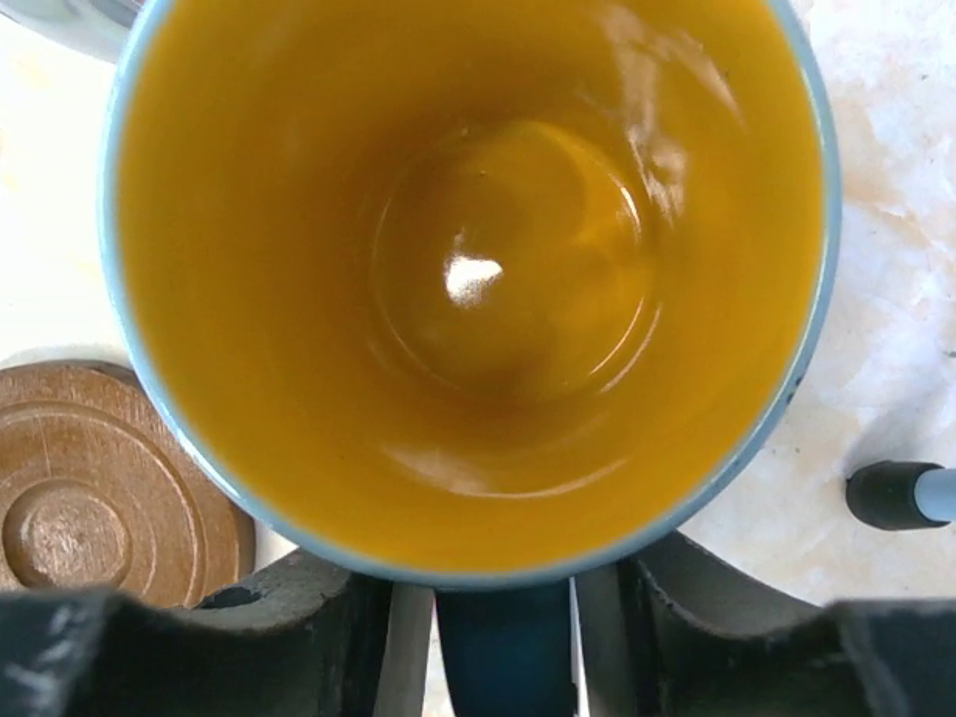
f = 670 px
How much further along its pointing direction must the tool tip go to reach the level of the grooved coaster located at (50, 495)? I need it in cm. approx. 2 cm
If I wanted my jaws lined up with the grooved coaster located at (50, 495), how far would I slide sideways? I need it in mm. left: 141 mm
